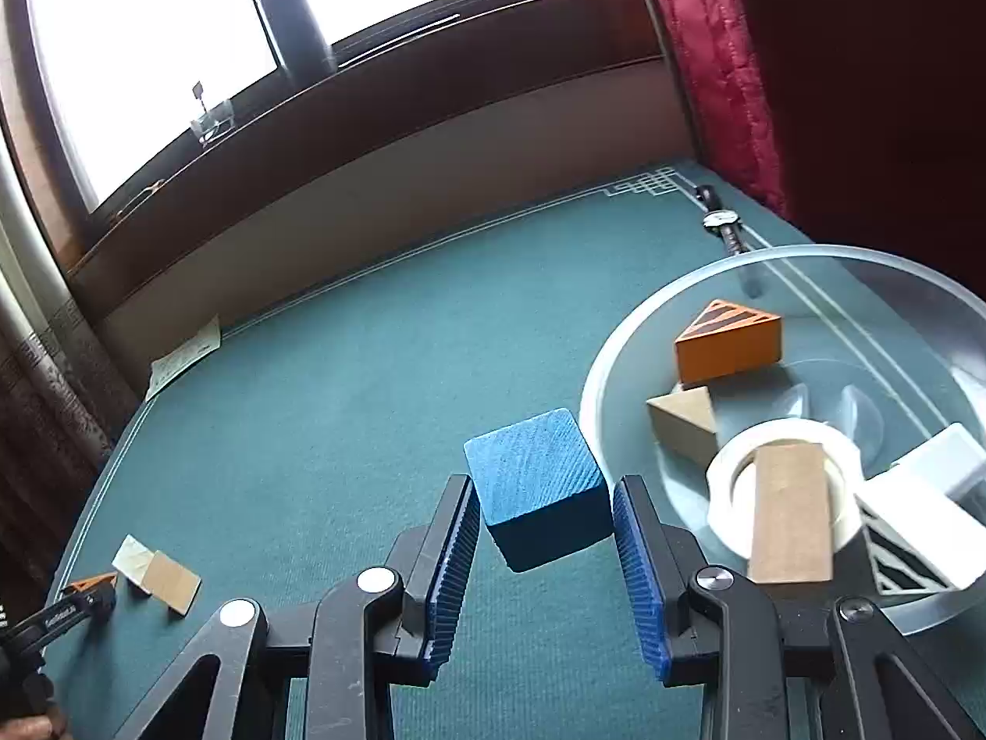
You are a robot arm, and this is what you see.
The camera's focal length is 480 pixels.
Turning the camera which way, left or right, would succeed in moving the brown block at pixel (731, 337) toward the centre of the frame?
Right.

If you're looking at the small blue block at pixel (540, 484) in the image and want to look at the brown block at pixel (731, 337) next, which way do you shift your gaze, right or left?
Right.

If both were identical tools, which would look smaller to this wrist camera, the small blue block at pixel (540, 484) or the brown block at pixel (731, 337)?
The brown block.

